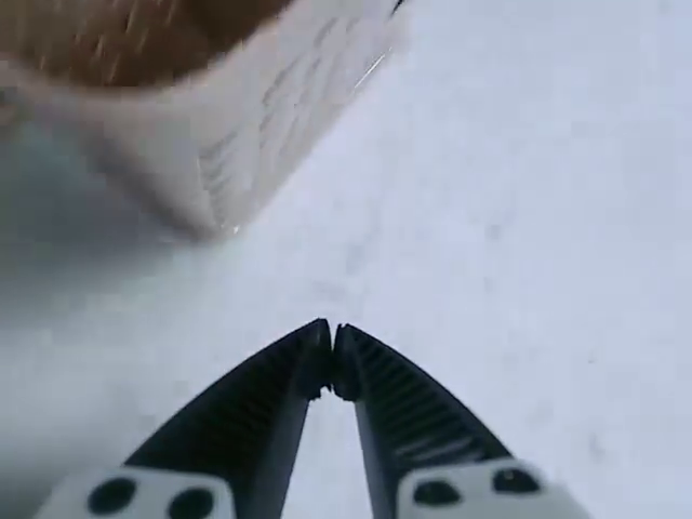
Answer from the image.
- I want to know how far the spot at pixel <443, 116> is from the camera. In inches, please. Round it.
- The camera sees the spot at pixel <443, 116> at a depth of 9 inches.
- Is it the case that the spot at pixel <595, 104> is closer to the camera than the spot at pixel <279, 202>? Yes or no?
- No.
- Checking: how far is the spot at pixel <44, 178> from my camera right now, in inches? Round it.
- The range from the camera to the spot at pixel <44, 178> is 8 inches.
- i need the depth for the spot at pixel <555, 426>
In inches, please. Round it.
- The z-distance from the camera to the spot at pixel <555, 426> is 10 inches.
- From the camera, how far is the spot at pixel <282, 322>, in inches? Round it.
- Along the camera's viewing axis, the spot at pixel <282, 322> is 9 inches out.
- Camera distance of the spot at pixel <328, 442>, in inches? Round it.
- The distance from the camera to the spot at pixel <328, 442> is 9 inches.
